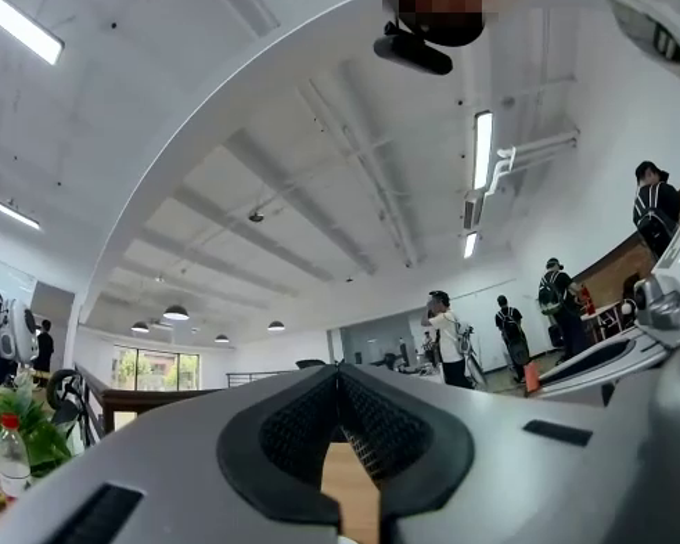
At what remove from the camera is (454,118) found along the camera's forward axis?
205.4 cm

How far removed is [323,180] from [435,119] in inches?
69.36

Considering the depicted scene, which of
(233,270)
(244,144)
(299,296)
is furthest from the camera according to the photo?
(299,296)

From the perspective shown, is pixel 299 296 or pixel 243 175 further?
pixel 299 296

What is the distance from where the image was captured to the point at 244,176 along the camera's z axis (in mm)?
2742

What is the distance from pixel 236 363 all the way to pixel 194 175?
5.96 meters

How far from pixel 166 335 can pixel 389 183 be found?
734.1 centimetres

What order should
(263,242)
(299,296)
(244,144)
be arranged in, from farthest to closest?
(299,296) > (263,242) > (244,144)

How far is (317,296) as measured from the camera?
6.58 meters

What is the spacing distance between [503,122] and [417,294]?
4.46m

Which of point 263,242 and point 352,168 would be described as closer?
point 352,168

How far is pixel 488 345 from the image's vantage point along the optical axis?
4.63m

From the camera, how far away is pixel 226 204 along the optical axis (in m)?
3.18

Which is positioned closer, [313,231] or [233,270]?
[313,231]

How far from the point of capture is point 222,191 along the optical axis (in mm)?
2920

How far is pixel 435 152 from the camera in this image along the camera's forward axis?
2567 mm

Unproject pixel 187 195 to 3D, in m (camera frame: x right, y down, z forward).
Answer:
(-2.434, -1.208, 2.790)

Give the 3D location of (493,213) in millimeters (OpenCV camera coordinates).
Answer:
(2717, -1010, 3158)

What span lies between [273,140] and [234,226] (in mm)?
1918

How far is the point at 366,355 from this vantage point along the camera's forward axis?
235.13 inches

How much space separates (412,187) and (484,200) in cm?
112.9

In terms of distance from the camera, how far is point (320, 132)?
7.477 feet

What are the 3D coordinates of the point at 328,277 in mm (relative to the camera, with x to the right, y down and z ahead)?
(-340, 171, 6393)
